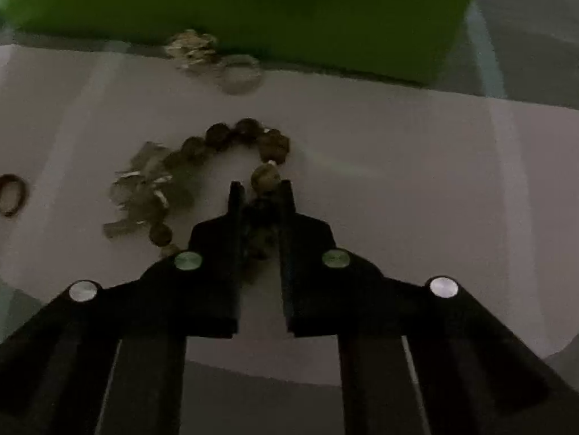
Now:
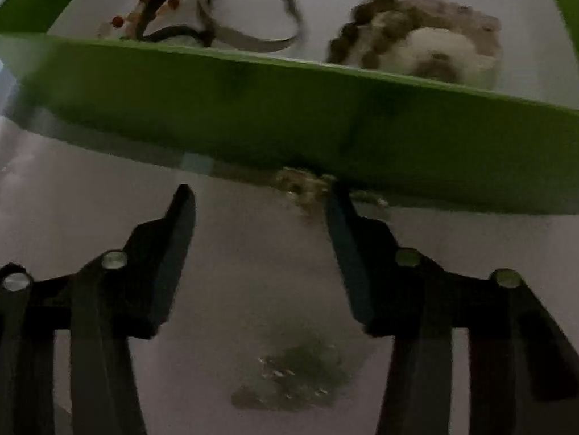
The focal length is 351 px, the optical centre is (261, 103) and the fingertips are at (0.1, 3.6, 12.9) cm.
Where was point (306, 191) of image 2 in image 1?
[192, 50]
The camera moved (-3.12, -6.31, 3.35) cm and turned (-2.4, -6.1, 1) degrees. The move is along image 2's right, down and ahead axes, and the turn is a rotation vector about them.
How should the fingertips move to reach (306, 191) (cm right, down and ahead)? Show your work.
Same point in image 1: (192, 50)
Lens distortion: small
Corrected for the turn = (192, 50) rotated by (2.4, 6.1, -1) degrees = (229, 37)
Parallax in y = 37 − 191 = -154 px
Pixels from centre = 37 − 103 = -66 px
Depth = (focal length × move down − pixels from centre × move ahead) / parallax = (351 × (-6.31) − (-66) × 3.35) / (-154) = (-2214.81 − (-221.1)) / (-154) = -1993.71 / (-154) = 12.9 cm
Right of the camera = (x − centre x) × depth / focal length = (306 − 261) × 12.9 / 351 = 1.7 cm
Down from the camera = (y − centre y) × depth / focal length = (191 − 103) × 12.9 / 351 = 3.2 cm
From the fingertips = (right, down, depth) − fingertips = (1.7, 3.2, 12.9) − (0.1, 3.6, 12.9) = (1.6, -0.4, 0.0) cm
Between the fingers? yes
